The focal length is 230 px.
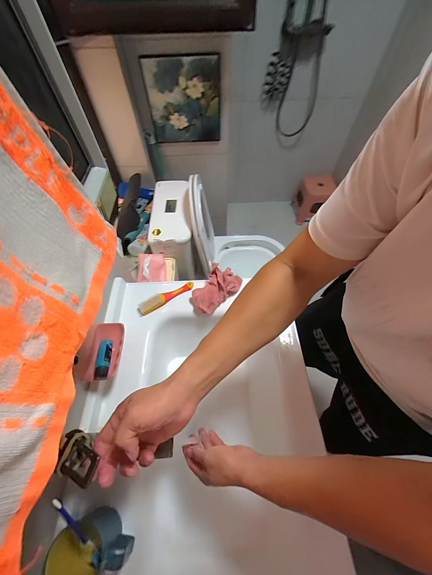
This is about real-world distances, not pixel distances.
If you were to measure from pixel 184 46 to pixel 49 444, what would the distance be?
47.66 inches

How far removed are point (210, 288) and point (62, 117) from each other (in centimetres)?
44.1

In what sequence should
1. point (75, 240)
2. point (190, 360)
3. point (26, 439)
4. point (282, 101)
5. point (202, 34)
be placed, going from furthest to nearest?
1. point (282, 101)
2. point (202, 34)
3. point (190, 360)
4. point (75, 240)
5. point (26, 439)

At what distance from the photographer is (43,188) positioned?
0.228 metres

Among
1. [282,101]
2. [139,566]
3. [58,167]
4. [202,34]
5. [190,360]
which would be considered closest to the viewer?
[58,167]

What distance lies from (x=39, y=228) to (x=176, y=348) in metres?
0.530

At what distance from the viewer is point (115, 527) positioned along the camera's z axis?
40.2 cm

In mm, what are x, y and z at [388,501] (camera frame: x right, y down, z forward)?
(186, 230, 245)

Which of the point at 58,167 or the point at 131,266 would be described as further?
the point at 131,266

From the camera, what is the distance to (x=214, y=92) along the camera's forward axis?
103.5cm

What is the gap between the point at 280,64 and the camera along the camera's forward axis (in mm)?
1498

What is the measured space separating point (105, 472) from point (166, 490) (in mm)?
457

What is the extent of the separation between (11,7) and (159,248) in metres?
0.680

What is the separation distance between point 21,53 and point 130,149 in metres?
0.915

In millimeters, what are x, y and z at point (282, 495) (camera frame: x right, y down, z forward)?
(95, 295, 323)

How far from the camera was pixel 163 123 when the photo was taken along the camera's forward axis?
3.319ft

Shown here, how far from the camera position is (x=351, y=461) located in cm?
30.9

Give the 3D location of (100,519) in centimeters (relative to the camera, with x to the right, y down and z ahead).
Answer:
(-20.2, 40.6, 39.8)

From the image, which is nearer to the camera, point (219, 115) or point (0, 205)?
point (0, 205)

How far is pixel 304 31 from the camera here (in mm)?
1325

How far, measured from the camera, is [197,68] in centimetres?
93.6

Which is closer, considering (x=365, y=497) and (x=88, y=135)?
(x=365, y=497)

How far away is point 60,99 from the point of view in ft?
0.910
